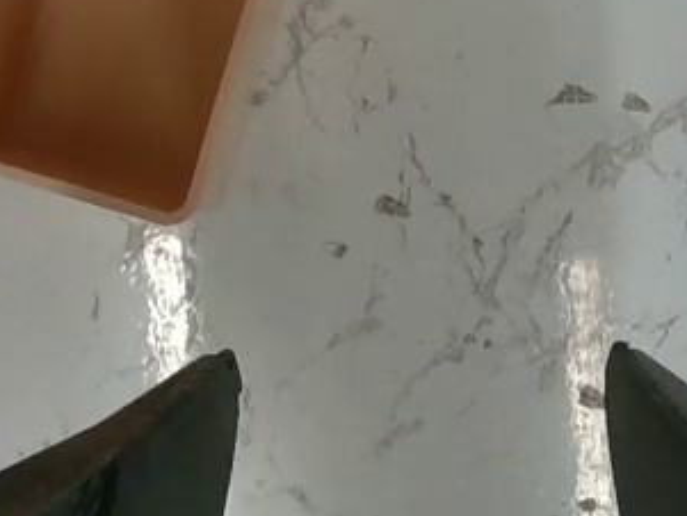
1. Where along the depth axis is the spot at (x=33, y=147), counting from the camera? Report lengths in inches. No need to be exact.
10 in.
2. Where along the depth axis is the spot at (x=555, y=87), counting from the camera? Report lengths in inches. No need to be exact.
10 in.
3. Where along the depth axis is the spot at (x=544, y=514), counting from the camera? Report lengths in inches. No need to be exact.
11 in.
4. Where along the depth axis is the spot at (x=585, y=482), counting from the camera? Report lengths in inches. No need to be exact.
11 in.
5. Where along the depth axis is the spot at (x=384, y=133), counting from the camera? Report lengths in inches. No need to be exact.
10 in.
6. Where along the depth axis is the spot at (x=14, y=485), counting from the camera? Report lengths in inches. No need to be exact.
4 in.
